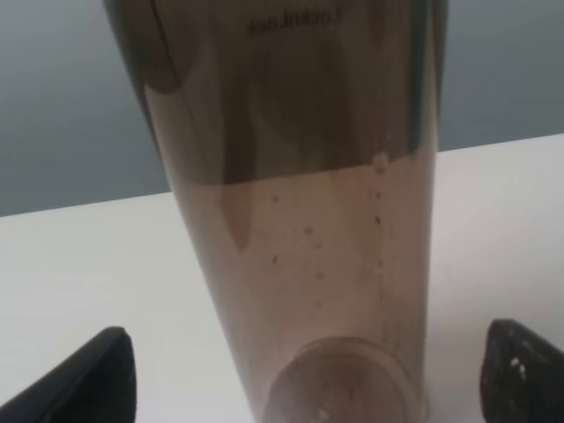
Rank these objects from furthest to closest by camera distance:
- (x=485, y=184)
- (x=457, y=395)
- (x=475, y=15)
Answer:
(x=475, y=15), (x=485, y=184), (x=457, y=395)

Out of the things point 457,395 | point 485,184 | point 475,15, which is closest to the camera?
point 457,395

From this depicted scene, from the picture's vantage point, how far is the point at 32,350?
24.1cm

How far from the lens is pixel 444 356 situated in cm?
21.3

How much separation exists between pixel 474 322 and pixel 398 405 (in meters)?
0.05

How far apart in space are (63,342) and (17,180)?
0.901ft

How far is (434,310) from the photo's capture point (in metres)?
0.23

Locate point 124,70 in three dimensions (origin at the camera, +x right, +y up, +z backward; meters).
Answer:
(-0.126, 0.112, -0.417)

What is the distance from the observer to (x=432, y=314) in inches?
9.04

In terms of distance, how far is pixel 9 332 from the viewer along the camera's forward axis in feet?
0.82

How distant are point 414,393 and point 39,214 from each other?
0.799ft

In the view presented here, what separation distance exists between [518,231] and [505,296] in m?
0.04

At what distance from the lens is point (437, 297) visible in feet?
0.78

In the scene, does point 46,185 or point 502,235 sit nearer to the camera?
point 502,235

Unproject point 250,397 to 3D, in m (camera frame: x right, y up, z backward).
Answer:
(-0.014, -0.071, -0.208)

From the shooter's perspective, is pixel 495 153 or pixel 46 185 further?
pixel 46 185

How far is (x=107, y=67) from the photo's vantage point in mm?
415

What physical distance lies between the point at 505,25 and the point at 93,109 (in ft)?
1.13

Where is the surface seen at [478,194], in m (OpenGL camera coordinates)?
(0.103, 0.011, -0.290)

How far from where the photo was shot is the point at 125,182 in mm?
473

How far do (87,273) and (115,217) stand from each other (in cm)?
4.6

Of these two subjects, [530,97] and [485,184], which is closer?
[485,184]

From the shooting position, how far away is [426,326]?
226 mm
